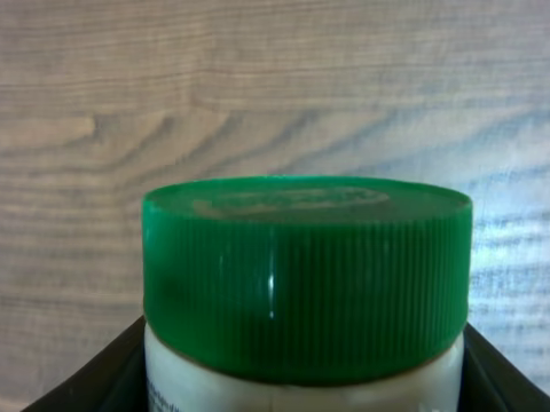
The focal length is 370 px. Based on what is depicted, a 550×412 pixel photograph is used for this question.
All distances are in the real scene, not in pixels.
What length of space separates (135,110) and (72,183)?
4.3cm

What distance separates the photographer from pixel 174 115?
0.537 feet

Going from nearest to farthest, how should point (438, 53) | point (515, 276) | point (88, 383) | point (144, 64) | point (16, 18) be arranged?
point (88, 383), point (515, 276), point (438, 53), point (144, 64), point (16, 18)

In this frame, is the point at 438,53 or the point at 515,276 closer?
the point at 515,276

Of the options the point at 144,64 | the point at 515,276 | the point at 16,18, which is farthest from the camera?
the point at 16,18

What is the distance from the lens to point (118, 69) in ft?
0.580

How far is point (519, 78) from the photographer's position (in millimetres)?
131

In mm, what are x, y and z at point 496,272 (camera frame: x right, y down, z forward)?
(73, 22, 120)

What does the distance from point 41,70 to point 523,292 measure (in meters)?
0.231

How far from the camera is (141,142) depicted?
0.165m

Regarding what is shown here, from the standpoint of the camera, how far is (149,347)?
0.219 feet

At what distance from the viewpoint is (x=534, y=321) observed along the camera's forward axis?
11.5 centimetres

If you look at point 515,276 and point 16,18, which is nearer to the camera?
point 515,276

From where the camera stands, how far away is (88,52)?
0.603ft

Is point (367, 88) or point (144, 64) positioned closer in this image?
point (367, 88)

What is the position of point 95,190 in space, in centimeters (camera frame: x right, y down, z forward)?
(-7.9, -0.7, 16.5)

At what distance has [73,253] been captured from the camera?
0.529 feet

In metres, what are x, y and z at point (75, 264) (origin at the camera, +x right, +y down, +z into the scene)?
(-0.085, 0.025, 0.160)

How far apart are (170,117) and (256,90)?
4.0 cm

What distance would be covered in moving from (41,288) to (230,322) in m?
0.144

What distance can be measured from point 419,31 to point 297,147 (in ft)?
0.219

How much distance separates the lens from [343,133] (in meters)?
0.143

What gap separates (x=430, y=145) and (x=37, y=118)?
180 millimetres
